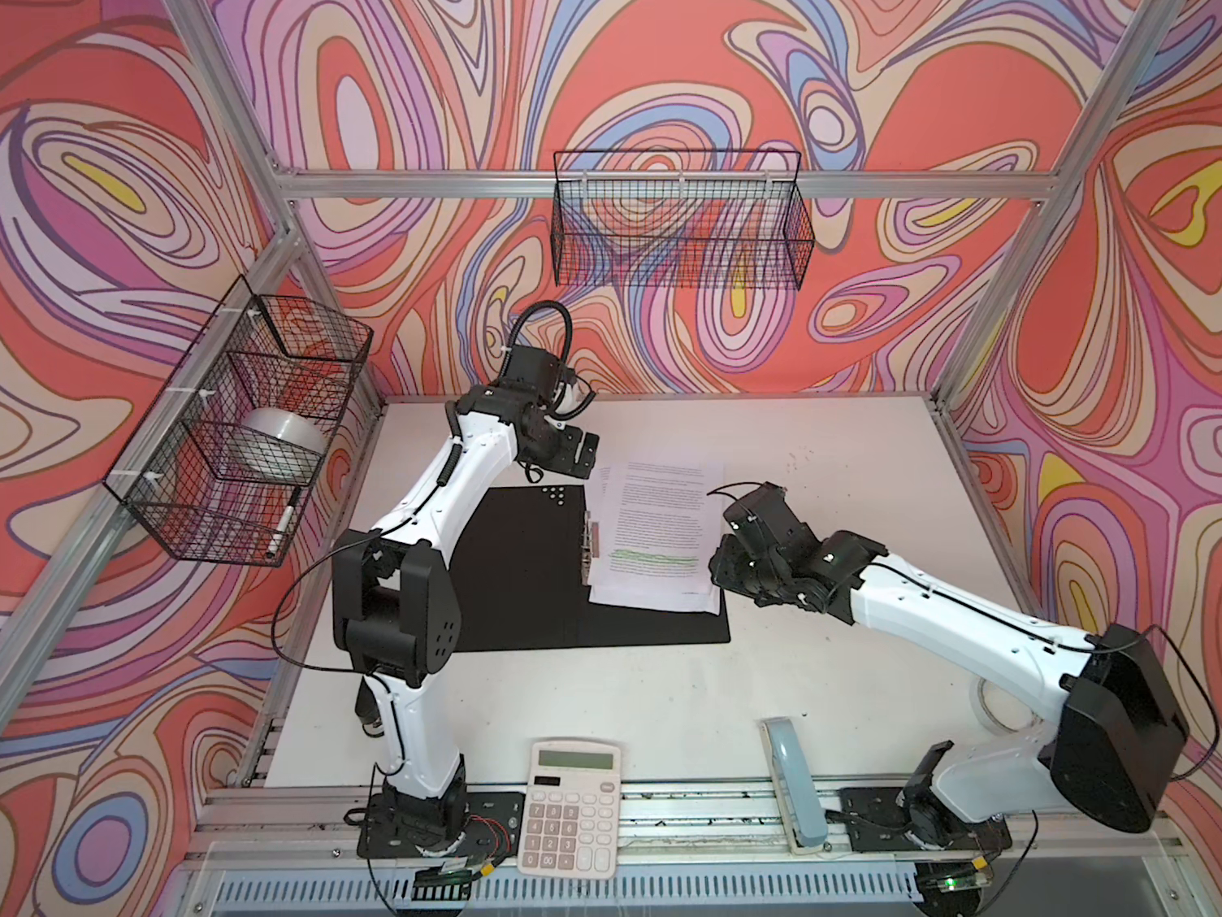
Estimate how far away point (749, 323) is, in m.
1.157
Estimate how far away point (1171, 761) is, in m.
0.443
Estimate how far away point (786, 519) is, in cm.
63.9
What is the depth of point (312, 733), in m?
0.818
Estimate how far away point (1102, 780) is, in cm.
42.9
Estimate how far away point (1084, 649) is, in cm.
45.1
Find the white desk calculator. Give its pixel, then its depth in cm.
(574, 786), 75.5 cm
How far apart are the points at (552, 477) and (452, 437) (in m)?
0.504
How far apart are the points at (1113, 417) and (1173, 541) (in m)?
0.184
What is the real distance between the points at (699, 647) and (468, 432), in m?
0.498
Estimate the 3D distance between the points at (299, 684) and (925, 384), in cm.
128.5
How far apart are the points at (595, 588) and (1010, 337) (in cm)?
86.5
